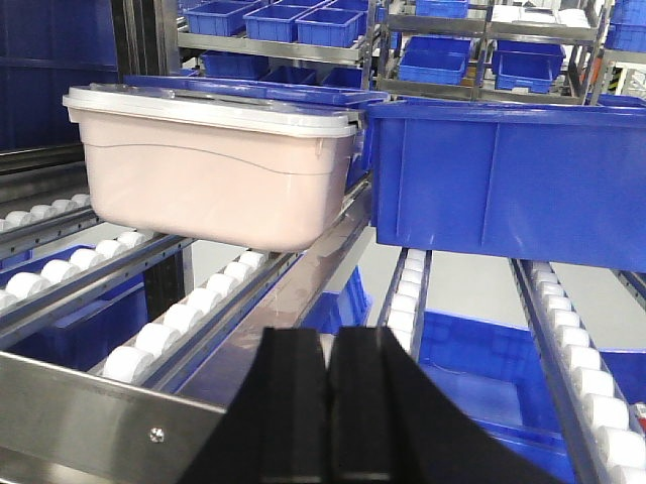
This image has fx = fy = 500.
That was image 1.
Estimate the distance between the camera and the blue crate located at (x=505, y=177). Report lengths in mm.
556
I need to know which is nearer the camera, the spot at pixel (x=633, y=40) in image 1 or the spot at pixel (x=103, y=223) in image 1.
spot at pixel (x=103, y=223) in image 1
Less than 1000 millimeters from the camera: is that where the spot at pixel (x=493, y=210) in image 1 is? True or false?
True.
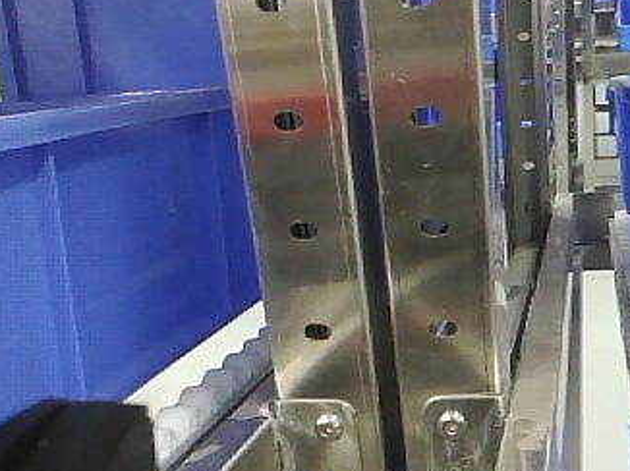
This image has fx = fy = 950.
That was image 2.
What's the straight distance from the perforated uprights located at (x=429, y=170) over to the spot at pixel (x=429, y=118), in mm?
22
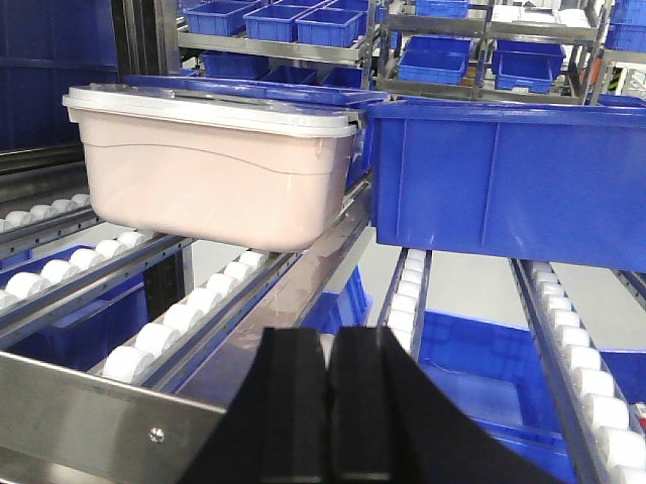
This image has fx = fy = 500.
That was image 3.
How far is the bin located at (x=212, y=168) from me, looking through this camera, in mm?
509
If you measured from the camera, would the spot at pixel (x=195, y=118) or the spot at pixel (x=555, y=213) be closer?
spot at pixel (x=195, y=118)
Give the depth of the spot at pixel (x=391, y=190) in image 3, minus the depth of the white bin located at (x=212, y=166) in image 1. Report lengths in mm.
81
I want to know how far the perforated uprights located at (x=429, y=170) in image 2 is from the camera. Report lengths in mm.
394
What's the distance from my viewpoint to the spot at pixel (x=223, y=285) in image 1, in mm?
459
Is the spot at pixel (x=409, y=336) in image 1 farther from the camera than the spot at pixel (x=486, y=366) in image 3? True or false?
False.
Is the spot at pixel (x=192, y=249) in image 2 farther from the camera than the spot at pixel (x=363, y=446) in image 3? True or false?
True.
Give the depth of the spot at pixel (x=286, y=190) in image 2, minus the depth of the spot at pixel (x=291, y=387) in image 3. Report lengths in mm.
316
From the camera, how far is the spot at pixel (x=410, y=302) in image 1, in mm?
472
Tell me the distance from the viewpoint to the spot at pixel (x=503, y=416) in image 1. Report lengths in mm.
1111
